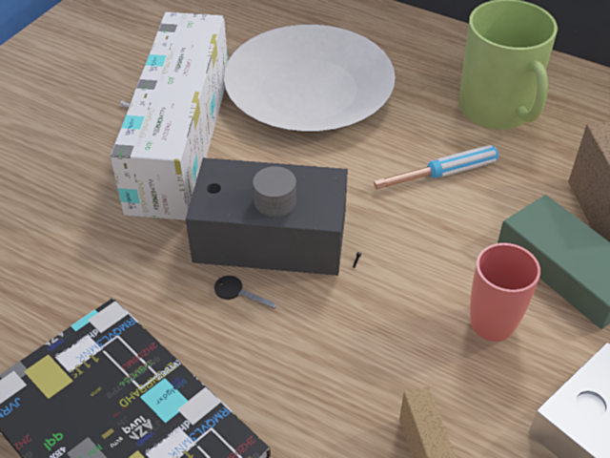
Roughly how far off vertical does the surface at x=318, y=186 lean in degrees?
approximately 90 degrees

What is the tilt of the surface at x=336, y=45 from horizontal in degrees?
approximately 30 degrees

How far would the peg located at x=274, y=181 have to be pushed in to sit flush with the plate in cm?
approximately 2.4 cm

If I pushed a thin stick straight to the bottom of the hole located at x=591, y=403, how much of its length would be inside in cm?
approximately 0.5 cm

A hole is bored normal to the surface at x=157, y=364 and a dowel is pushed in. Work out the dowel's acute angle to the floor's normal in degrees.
approximately 0 degrees

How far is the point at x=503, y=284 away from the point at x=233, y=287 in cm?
approximately 22.6 cm

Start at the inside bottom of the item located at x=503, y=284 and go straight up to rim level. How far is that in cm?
approximately 6.9 cm

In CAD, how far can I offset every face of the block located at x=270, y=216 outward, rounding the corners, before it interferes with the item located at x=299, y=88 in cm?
approximately 8.4 cm

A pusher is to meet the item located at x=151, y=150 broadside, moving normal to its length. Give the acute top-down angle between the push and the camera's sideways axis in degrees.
approximately 6 degrees

